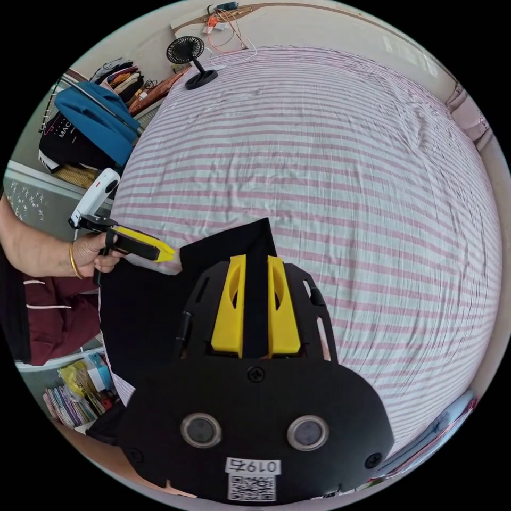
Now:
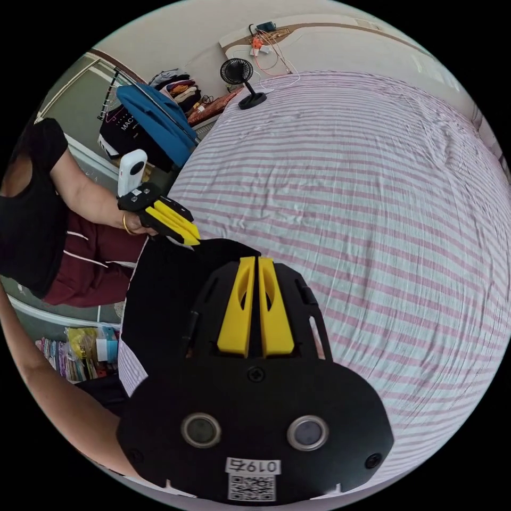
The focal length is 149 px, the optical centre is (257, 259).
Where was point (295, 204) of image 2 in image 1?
[266, 202]
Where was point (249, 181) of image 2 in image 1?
[205, 176]
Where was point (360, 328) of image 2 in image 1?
[350, 328]
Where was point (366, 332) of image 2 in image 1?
[355, 331]
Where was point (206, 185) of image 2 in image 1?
[154, 186]
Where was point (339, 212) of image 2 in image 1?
[317, 208]
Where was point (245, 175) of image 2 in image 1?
[199, 169]
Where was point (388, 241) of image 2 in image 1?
[370, 238]
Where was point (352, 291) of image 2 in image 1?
[339, 295]
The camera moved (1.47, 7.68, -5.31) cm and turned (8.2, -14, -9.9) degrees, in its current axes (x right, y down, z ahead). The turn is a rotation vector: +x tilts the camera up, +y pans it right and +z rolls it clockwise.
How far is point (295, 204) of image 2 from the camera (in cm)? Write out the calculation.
Match in image 1: (266, 202)
Lens distortion: small
Corrected for the turn = (266, 202) rotated by (-8.2, 14, 9.9) degrees = (311, 229)
Shift in y = 229 - 204 = 25 px
Pixels from centre = 229 - 259 = -30 px
Depth = (focal length * move down - pixels from centre * move ahead) / shift = (149 * 7.68 - (-30) * (-5.31)) / 25 = (1144.32 - 159.3) / 25 = 985.02 / 25 = 39.4 cm
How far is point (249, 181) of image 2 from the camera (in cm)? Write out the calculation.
Match in image 1: (205, 176)
Lens distortion: too large to triangulate
Estimated depth ≈ 47.5 cm
